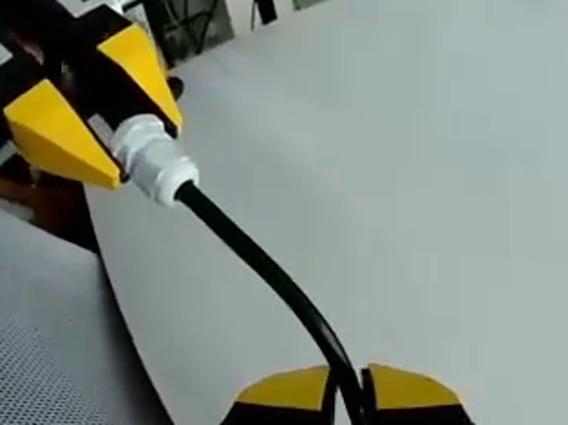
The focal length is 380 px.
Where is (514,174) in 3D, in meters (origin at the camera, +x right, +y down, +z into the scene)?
(0.202, -0.031, 0.293)

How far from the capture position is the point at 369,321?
247mm

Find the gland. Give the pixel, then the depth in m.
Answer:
[154,161], 0.110 m

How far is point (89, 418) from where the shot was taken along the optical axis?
8.47 inches

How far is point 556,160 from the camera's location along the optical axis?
0.292 metres

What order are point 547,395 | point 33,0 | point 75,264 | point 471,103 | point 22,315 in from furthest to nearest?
point 471,103
point 75,264
point 22,315
point 547,395
point 33,0

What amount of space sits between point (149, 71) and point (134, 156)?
1.39 inches

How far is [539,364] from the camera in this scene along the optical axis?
0.193 metres

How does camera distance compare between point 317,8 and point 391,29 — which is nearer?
point 391,29

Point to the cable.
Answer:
(270,273)

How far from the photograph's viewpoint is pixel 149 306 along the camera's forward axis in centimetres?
29.2

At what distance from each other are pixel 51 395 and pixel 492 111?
46.9 centimetres

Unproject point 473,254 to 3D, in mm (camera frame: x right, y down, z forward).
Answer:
(138, 33, 258)

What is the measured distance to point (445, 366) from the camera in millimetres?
214

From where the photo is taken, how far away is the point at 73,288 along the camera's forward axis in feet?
0.970

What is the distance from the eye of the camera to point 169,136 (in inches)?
4.65

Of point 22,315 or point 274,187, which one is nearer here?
point 22,315

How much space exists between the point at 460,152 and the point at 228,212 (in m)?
0.219

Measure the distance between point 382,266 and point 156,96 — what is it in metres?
0.204
